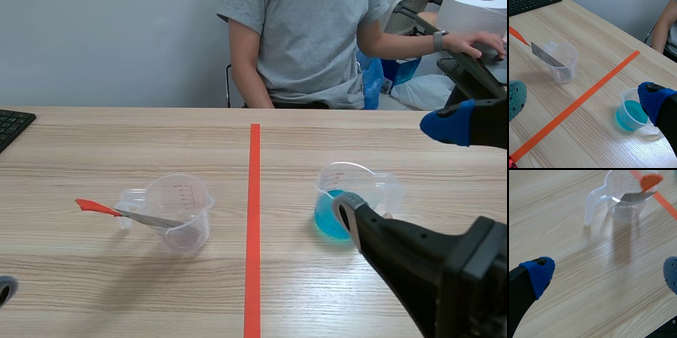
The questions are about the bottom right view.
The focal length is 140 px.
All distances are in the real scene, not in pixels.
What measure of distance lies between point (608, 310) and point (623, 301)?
0.107 ft

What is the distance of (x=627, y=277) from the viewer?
0.270 meters

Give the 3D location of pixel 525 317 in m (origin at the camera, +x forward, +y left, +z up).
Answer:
(0.254, 0.125, -0.117)

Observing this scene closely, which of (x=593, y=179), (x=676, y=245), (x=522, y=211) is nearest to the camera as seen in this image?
(x=676, y=245)

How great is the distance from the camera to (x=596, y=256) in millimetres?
291

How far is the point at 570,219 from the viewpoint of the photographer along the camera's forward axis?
1.084ft

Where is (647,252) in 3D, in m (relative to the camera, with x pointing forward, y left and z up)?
(0.287, -0.116, 0.003)

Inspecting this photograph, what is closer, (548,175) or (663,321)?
(663,321)

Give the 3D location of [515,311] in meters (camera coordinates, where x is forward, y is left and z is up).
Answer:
(0.076, 0.042, -0.032)

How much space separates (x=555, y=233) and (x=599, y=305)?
18.4cm

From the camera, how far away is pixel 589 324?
24.3 centimetres

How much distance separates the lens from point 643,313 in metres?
0.243

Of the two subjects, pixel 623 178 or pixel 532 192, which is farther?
pixel 532 192

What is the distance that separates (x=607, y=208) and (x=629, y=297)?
21.1 cm

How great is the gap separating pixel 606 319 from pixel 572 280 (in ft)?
0.322

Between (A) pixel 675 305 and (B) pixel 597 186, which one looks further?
(B) pixel 597 186

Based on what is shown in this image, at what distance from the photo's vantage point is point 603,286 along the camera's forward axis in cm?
26.7

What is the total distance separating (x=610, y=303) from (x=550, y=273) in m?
0.180

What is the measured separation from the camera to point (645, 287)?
26.0cm

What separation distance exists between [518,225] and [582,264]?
18.5 cm

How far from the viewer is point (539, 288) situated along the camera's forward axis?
9.5 cm

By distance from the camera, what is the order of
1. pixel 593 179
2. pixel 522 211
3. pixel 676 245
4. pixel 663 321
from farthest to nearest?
pixel 593 179 > pixel 522 211 > pixel 676 245 > pixel 663 321

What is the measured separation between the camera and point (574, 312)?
0.827 ft
